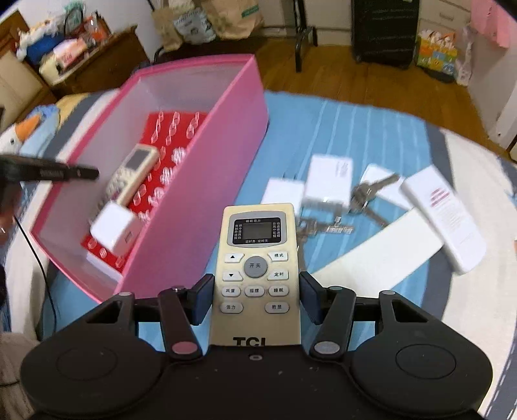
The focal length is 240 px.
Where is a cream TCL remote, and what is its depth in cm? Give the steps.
Location: (255, 258)
Edge pixels: (215, 275), (298, 274)
Apparent span = √((298 − 215)² + (275 − 274)²) = 83 px
True span ≈ 4.7 cm
Depth = focal length × true span / apparent span = 240 × 4.7 / 83 = 13.6 cm
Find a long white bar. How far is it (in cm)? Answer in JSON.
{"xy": [381, 245], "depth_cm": 20.4}
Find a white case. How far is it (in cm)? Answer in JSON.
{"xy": [443, 210], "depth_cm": 19.4}
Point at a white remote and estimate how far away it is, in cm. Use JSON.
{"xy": [129, 178], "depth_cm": 30.9}
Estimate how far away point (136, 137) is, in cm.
34.6
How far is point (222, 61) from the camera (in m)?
0.240
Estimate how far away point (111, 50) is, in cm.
71.1
